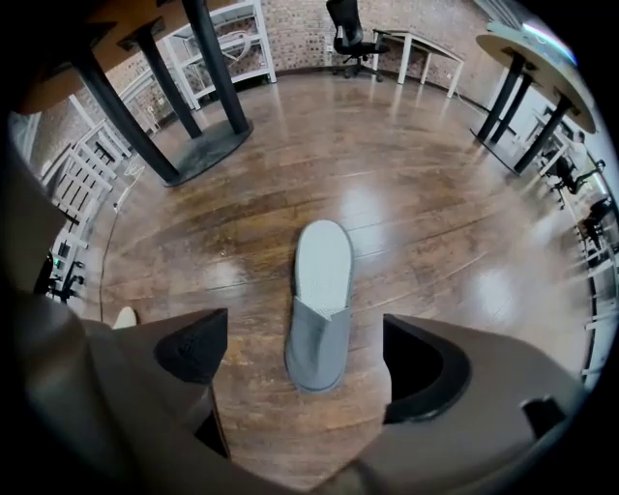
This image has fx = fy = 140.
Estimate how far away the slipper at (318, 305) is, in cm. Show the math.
Physical size ≈ 10.1 cm
Edge pixels: (293, 303), (349, 309)
Apparent size = √((349 − 293)² + (309 − 303)²) = 56 px
Depth = focal length × physical size / apparent size = 140 × 10.1 / 56 = 25.2 cm
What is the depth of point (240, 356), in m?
0.257
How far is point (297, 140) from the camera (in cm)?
50.5
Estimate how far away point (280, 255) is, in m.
0.332
